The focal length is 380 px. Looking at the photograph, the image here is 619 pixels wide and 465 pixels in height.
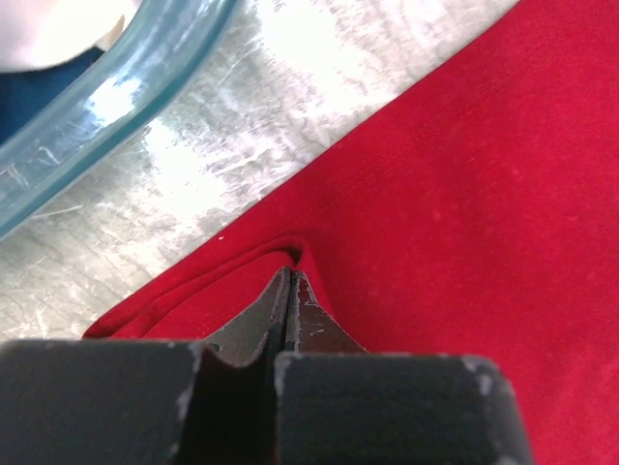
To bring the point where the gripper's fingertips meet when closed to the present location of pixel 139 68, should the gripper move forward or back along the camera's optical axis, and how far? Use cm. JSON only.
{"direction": "back", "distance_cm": 7.3}

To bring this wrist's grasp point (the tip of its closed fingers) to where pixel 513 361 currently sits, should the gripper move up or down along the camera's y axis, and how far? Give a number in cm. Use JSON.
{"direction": "down", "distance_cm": 5.5}

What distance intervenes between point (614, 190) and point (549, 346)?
0.092m

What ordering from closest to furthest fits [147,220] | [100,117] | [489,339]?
1. [100,117]
2. [147,220]
3. [489,339]

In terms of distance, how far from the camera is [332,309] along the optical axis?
0.640 feet

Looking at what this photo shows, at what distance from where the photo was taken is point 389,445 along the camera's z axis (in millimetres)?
29

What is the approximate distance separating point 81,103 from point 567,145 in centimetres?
19.3

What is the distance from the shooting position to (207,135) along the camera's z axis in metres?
0.162

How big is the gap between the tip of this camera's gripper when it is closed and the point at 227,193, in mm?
53

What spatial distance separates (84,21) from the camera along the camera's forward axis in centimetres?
10.7

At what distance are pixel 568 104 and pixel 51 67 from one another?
0.202 metres

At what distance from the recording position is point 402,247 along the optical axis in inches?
7.32

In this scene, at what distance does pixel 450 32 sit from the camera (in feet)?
0.507

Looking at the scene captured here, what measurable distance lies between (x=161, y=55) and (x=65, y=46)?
0.056 metres

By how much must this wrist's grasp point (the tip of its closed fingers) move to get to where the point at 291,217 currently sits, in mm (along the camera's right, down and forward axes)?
(-2, -26, 27)

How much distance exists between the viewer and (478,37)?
155mm

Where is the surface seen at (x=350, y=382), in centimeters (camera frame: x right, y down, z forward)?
(0.4, 1.2, 3.2)

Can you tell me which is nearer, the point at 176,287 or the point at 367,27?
the point at 367,27

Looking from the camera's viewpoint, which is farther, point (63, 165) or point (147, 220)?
point (147, 220)

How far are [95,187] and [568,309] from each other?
249mm

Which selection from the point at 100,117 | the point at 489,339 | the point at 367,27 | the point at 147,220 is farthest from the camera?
the point at 489,339

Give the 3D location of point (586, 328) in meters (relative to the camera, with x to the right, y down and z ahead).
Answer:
(0.157, 0.053, 0.212)

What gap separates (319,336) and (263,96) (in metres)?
0.112

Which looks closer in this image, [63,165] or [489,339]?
[63,165]

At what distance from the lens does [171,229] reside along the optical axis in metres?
0.176

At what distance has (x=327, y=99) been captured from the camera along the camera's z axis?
0.161 meters

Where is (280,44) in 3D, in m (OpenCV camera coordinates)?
(-0.011, -0.077, 0.152)
